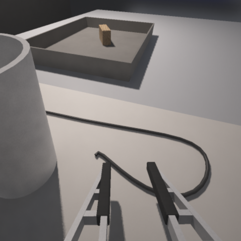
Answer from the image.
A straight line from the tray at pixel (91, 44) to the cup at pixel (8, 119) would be 35.2 centimeters long.
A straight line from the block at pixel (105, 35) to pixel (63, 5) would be 66.3 centimeters long.
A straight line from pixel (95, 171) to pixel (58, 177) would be 3.2 centimeters long.
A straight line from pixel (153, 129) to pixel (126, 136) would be 3.4 centimeters long.
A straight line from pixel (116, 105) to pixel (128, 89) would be 4.7 centimeters long.
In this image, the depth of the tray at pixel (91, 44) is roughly 35.3 centimeters.
